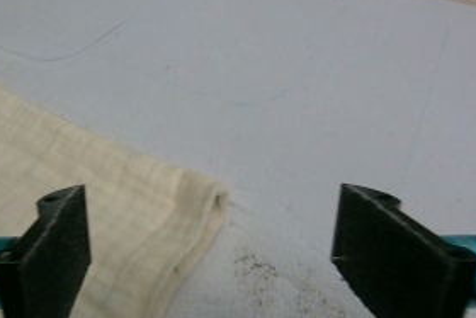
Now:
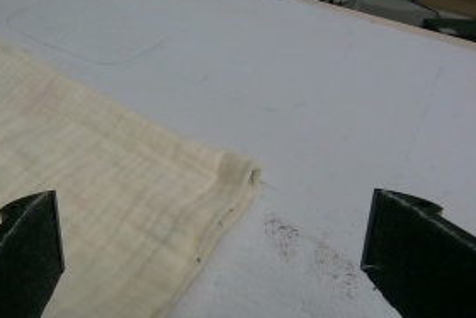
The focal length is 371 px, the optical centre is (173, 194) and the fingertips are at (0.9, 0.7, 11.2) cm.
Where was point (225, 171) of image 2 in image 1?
[184, 197]
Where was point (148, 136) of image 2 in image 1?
[90, 156]
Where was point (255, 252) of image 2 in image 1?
[222, 304]
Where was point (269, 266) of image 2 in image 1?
out of view
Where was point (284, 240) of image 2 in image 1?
[259, 284]
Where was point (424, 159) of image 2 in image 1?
[430, 156]
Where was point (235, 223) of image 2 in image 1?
[197, 265]
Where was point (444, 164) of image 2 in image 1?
[455, 160]
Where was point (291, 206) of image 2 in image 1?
[268, 235]
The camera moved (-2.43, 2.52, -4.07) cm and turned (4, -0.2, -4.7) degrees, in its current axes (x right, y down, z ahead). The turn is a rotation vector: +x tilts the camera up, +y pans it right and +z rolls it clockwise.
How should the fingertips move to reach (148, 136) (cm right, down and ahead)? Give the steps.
Match in image 1: (90, 156)
Lens distortion: small
Without the rotation = (90, 156) rotated by (-4, 0.2, 4.7) degrees = (94, 175)
Disparity in x = 94 − 148 = -54 px
Pixels from centre = 94 − 173 = -79 px
Depth = (focal length × move right − pixels from centre × move ahead) ÷ disparity = (371 × (-2.43) − (-79) × (-4.07)) ÷ (-54) = (-901.53 − 321.53) ÷ (-54) = -1223.06 ÷ (-54) = 22.6 cm
Right of the camera = (x − centre x) × depth ÷ focal length = (148 − 173) × 22.6 ÷ 371 = -1.5 cm
Down from the camera = (y − centre y) × depth ÷ focal length = (136 − 194) × 22.6 ÷ 371 = -3.5 cm
Offset = (right, down, depth) − fingertips = (-1.5, -3.5, 22.6) − (0.9, 0.7, 11.2) = (-2.4, -4.2, 11.4) cm
Is that point where the fingertips would close? no
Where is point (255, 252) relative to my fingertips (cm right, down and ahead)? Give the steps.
Match in image 1: (222, 304)
Lens distortion: small
Without the rotation = (222, 304) rotated by (-4, 0.2, 4.7) degrees = (214, 337)
Disparity in y = 337 − 252 = 85 px
Pixels from centre = 337 − 194 = 143 px
Depth = (focal length × move down − pixels from centre × move ahead) ÷ disparity = (371 × 2.52 − 143 × (-4.07)) ÷ 85 = (934.92 − (-582.01)) ÷ 85 = 1516.93 ÷ 85 = 17.8 cm
Right of the camera = (x − centre x) × depth ÷ focal length = (255 − 173) × 17.8 ÷ 371 = 3.9 cm
Down from the camera = (y − centre y) × depth ÷ focal length = (252 − 194) × 17.8 ÷ 371 = 2.8 cm
Offset = (right, down, depth) − fingertips = (3.9, 2.8, 17.8) − (0.9, 0.7, 11.2) = (3.0, 2.1, 6.6) cm
Is that point where the fingertips would close? no
